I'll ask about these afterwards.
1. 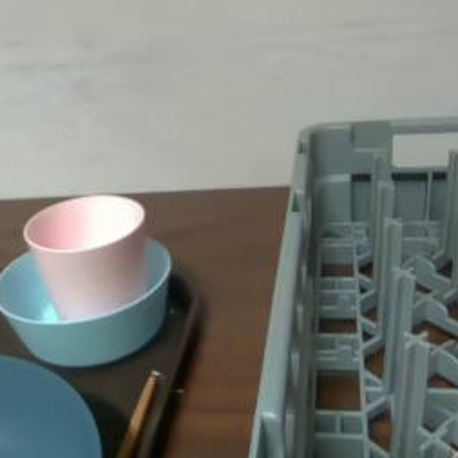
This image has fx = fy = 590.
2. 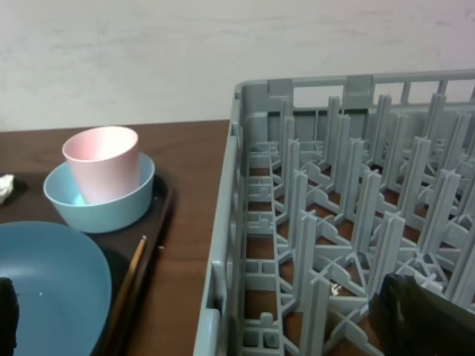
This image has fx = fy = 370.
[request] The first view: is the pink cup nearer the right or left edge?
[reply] left
